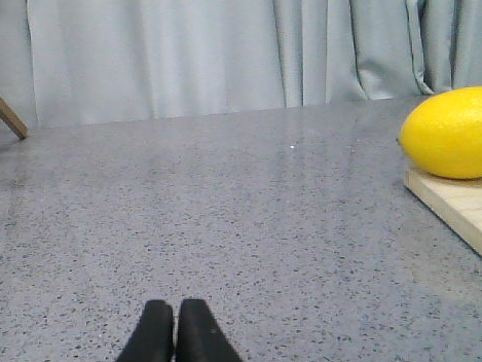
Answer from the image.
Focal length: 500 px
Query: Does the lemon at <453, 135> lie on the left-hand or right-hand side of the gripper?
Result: Right.
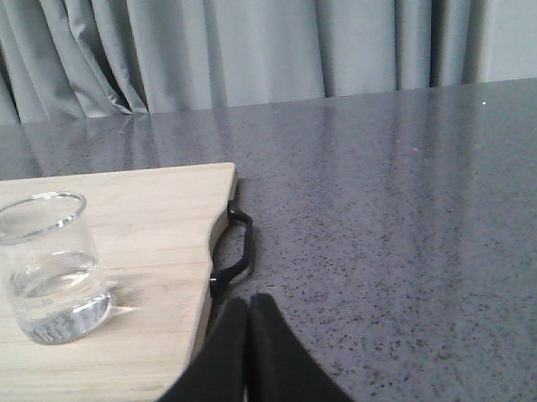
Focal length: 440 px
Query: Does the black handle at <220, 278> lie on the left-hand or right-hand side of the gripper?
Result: Left.
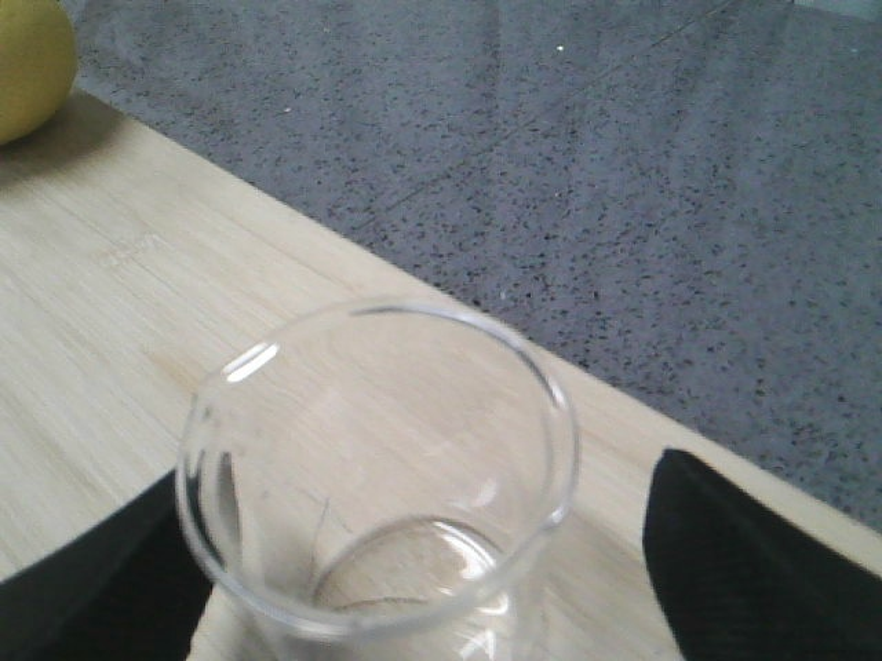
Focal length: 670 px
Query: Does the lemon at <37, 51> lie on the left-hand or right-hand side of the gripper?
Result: Left.
